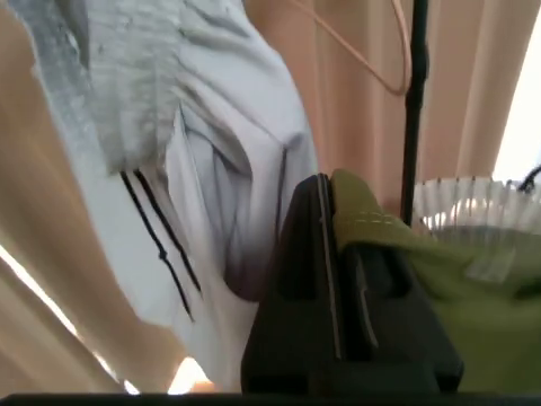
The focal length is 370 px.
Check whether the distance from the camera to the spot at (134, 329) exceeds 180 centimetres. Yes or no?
no
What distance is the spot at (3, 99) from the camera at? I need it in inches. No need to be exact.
20
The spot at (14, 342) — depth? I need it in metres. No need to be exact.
0.69
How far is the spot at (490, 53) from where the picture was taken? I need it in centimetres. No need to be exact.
88
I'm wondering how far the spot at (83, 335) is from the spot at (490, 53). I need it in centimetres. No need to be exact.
114
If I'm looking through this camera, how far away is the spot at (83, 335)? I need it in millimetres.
756
